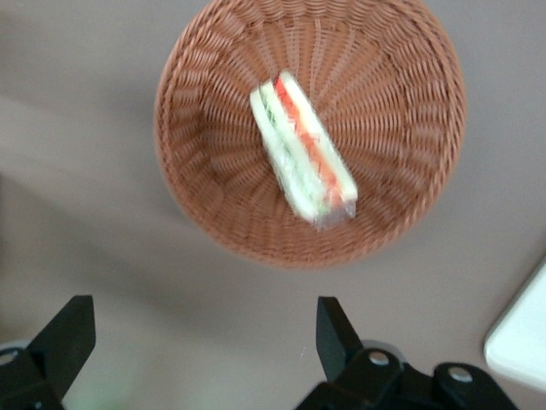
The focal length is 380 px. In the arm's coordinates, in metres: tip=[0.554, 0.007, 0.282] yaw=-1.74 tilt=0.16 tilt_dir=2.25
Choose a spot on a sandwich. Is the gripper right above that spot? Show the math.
Sandwich: pixel (302, 161)
Spot straight below the gripper: (249, 160)
Error right in the image ≈ 0.051 m
Error up in the image ≈ 0.020 m
Image right, in the arm's axes = (cos(yaw), sin(yaw)) = (cos(-1.74), sin(-1.74)) = (-0.168, -0.986)
Image up, in the arm's axes = (-sin(yaw), cos(yaw)) = (0.986, -0.168)
Move = error right × image right + error up × image up = 0.051 × (-0.168, -0.986) + 0.020 × (0.986, -0.168) = (0.011, -0.054) m
Goal = tip + move = (0.554, 0.007) + (0.011, -0.054) = (0.565, -0.047) m
Length of the move = √(0.011² + (-0.054)²) = 0.055 m
Lined up (within 0.02 m)? 0.055 ≥ 0.02, so no
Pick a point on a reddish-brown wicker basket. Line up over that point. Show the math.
Reddish-brown wicker basket: pixel (205, 205)
Spot straight below the gripper: (249, 160)
Error right in the image ≈ -0.047 m
Error up in the image ≈ -0.046 m
Image right, in the arm's axes = (cos(yaw), sin(yaw)) = (cos(-1.74), sin(-1.74)) = (-0.168, -0.986)
Image up, in the arm's axes = (-sin(yaw), cos(yaw)) = (0.986, -0.168)
Move = error right × image right + error up × image up = -0.047 × (-0.168, -0.986) + (-0.046) × (0.986, -0.168) = (-0.037, 0.054) m
Goal = tip + move = (0.554, 0.007) + (-0.037, 0.054) = (0.517, 0.061) m
Length of the move = √((-0.037)² + 0.054²) = 0.065 m
Already lined up (within 0.02 m)? 0.065 ≥ 0.02, so no
